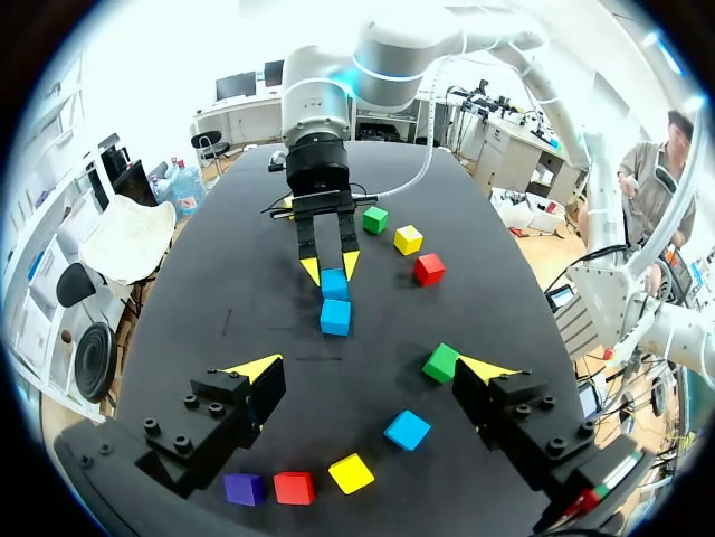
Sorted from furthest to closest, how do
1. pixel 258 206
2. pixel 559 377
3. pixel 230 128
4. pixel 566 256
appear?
pixel 230 128 > pixel 566 256 > pixel 258 206 > pixel 559 377

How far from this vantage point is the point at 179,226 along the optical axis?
1469mm

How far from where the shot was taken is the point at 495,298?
1.054 feet

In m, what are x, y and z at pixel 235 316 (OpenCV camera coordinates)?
(-0.175, 0.055, 0.270)

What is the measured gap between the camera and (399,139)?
2.482 m

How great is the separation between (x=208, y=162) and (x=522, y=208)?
3.436m

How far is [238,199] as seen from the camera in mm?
437

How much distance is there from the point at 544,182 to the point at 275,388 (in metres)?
2.568

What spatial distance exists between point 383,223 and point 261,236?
0.679 feet

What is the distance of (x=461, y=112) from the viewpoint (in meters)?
1.982

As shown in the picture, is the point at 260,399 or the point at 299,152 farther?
the point at 299,152

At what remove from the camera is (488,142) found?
65.97 inches

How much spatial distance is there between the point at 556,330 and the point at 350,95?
0.490 m

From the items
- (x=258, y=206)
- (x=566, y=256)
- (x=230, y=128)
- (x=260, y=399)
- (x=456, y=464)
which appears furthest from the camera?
(x=230, y=128)

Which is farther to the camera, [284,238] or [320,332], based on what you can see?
[284,238]

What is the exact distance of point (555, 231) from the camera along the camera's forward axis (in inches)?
72.81

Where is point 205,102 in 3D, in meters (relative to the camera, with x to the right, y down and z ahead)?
(-2.030, -2.125, 1.786)

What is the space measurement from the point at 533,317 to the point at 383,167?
47.9 centimetres

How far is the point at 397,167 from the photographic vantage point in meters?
0.562

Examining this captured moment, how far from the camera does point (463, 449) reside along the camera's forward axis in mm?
187

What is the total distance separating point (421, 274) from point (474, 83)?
287.4 cm

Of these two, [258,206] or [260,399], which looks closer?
[260,399]

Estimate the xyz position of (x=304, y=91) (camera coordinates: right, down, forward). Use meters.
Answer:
(-0.084, -0.238, 0.231)
